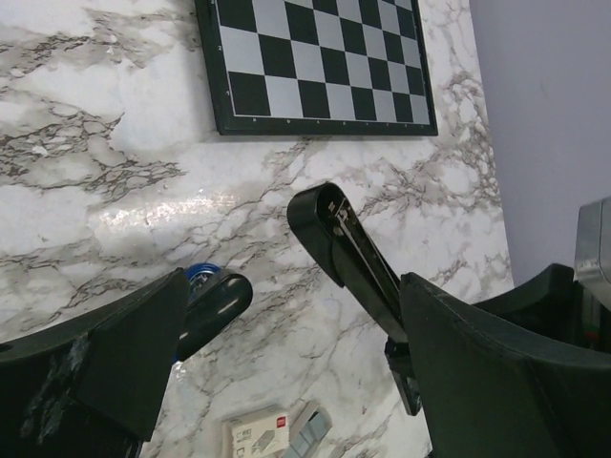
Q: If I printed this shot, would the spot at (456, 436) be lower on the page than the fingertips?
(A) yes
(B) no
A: (A)
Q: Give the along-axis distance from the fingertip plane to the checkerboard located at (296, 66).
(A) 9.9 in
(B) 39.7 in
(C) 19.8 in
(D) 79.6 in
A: (A)
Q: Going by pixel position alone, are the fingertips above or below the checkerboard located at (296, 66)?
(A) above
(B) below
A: (B)
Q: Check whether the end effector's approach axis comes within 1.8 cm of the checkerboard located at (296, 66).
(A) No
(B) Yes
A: (A)
